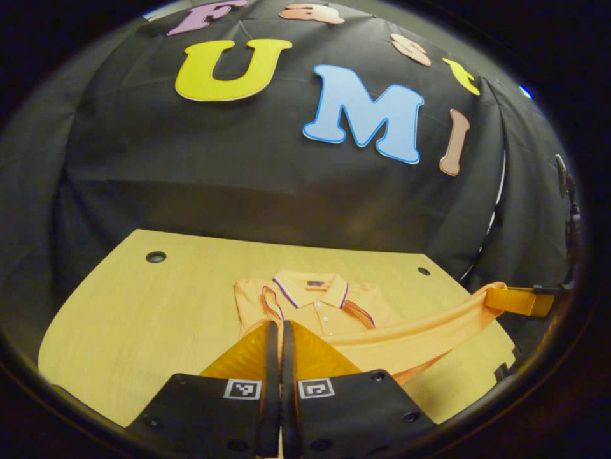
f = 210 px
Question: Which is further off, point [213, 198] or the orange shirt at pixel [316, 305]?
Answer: Point [213, 198] is further.

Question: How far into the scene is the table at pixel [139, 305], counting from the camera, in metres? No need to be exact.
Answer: I'd say 0.26 m.

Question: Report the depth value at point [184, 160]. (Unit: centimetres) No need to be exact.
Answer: It's roughly 49 cm from the lens.

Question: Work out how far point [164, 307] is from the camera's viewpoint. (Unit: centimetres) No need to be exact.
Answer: Estimated at 29 cm.

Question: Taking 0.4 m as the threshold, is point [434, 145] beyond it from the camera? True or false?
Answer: True.

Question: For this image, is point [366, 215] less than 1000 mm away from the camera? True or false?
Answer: True.

